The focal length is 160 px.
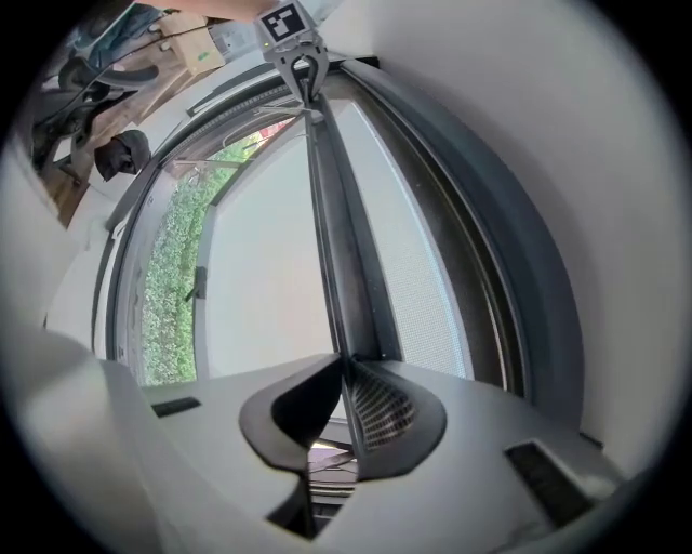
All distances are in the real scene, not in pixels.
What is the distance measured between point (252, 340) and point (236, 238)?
32.7cm

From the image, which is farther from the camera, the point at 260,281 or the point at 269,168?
the point at 269,168

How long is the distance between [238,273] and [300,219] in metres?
0.25

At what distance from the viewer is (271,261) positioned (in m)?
0.35

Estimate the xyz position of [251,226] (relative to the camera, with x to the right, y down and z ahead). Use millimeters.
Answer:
(-280, -136, 431)

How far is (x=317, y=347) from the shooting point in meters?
0.26

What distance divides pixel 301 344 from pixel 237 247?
373 mm

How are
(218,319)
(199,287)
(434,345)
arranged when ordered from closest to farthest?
(434,345) → (218,319) → (199,287)

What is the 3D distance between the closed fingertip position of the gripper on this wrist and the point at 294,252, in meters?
0.26

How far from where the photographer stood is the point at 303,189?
0.35 m

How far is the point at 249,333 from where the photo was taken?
0.35 m

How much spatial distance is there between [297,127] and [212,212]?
546mm

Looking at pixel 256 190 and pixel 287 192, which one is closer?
pixel 287 192

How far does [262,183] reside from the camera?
1.519 feet

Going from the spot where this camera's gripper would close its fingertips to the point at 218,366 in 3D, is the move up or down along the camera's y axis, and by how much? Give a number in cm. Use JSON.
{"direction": "down", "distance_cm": 24.2}

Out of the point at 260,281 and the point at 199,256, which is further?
the point at 199,256

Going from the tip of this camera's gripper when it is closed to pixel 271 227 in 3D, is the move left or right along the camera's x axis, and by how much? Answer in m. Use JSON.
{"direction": "left", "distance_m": 0.179}

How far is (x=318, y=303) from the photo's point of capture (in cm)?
27.4

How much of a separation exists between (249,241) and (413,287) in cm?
43.5

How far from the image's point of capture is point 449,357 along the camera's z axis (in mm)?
168

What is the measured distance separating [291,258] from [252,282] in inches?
5.56

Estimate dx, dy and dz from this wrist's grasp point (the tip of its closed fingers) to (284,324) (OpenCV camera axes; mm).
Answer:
(-114, 47, 194)

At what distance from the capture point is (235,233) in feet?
1.56

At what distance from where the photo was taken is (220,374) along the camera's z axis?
38.6 centimetres

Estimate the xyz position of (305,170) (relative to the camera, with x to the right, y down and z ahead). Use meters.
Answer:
(-0.105, -0.260, 0.369)

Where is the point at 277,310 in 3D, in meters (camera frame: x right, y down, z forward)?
(-0.142, 0.076, 0.316)

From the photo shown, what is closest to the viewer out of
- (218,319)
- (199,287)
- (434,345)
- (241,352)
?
(434,345)
